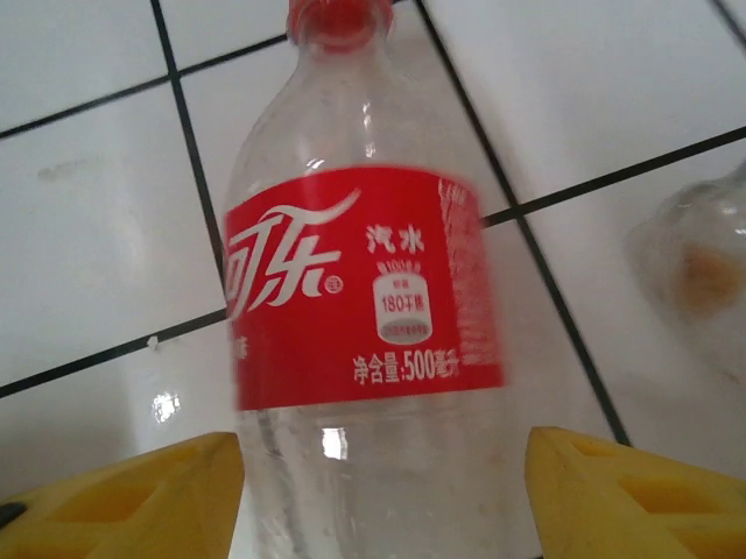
The red label has a depth from the camera of 3 in.
From the image, the width of the red label is estimated at 2 in.
Relative to the camera, the red-capped bottle sits at a depth of 3 in.
